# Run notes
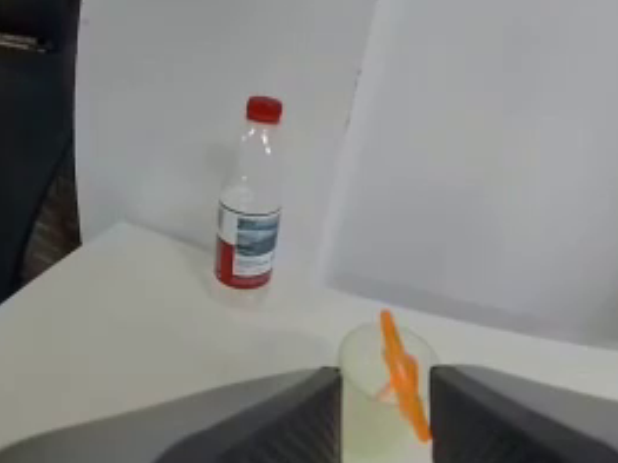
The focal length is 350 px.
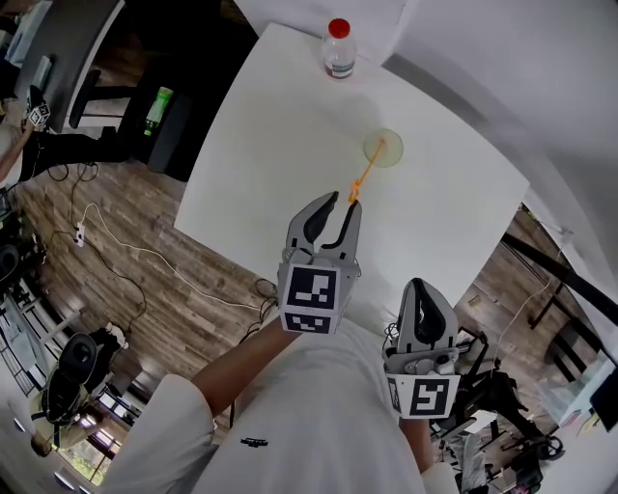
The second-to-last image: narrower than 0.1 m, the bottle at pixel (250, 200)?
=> Yep
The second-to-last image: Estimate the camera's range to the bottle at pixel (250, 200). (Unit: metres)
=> 0.317 m
